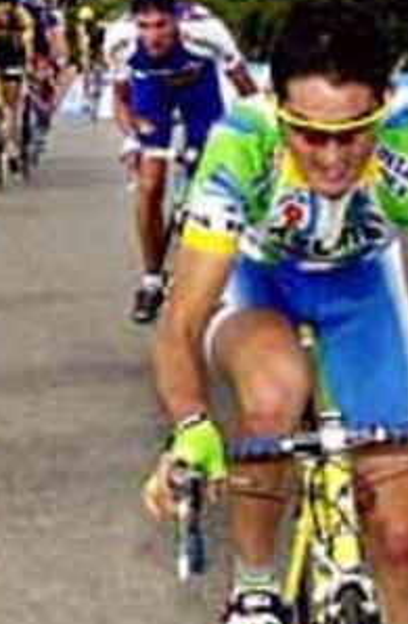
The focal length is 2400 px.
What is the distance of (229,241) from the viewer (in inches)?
201

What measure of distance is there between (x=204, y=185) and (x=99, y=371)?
753cm

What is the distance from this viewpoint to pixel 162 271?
14.1 metres

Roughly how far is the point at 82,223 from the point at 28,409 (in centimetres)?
949

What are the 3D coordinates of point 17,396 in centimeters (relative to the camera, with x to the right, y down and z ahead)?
(-93, 42, 1194)

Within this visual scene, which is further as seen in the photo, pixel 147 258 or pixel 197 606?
pixel 147 258

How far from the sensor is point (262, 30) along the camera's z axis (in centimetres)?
5069

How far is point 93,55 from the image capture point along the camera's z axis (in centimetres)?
4547

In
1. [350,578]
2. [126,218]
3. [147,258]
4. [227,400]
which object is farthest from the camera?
[126,218]

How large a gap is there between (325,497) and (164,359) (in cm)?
48

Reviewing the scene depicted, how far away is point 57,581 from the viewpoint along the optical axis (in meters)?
8.31

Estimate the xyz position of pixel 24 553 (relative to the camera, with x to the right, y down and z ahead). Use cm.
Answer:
(-66, 88, 872)

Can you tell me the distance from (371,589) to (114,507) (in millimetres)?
4706

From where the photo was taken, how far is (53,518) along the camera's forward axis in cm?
928

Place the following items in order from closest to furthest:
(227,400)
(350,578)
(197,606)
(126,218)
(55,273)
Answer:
(350,578)
(197,606)
(227,400)
(55,273)
(126,218)

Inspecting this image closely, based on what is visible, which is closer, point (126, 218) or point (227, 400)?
point (227, 400)

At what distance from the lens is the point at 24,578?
27.4 ft

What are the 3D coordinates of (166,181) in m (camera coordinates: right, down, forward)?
(-0.21, -0.74, 13.62)

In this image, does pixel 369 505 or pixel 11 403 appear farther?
pixel 11 403

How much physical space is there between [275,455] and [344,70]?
31.4 inches

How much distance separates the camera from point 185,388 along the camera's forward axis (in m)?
5.00

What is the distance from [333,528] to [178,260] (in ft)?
2.41

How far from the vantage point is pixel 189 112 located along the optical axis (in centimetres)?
1337
